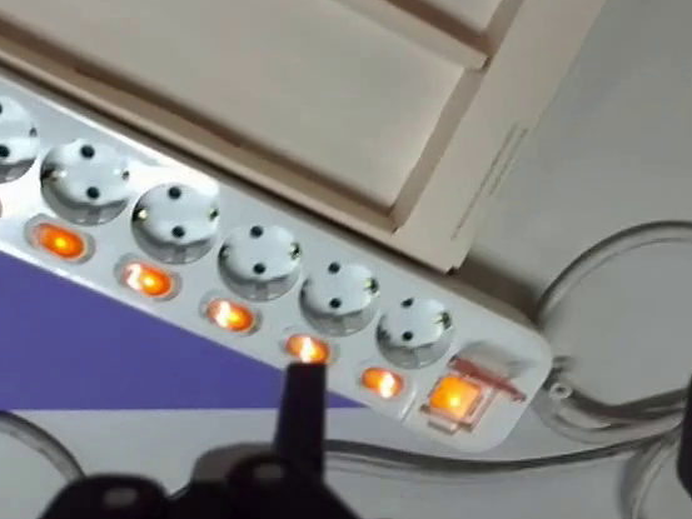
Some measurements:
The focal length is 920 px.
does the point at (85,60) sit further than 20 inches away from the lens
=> no
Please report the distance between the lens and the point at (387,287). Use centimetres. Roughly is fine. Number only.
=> 44
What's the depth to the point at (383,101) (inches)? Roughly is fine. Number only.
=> 17
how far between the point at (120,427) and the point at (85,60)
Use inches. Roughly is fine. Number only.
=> 8
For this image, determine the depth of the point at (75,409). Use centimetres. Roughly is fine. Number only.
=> 48
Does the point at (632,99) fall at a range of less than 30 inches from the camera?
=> yes
